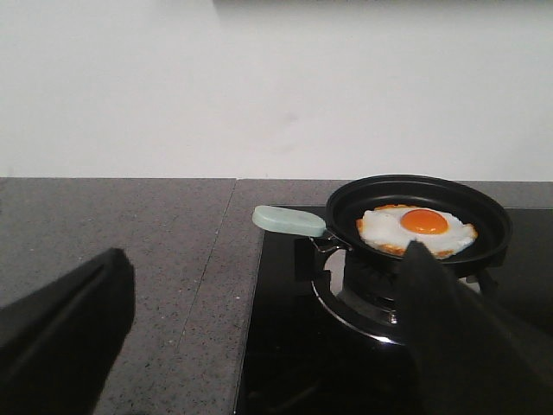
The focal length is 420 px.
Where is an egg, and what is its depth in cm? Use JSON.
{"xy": [386, 228], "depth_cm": 40.0}
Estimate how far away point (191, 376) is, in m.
0.345
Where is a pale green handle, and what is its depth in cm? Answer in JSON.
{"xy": [271, 218], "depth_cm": 34.1}
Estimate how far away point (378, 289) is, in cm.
39.2
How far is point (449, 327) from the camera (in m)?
0.085
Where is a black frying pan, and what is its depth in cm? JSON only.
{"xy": [475, 207], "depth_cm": 42.3}
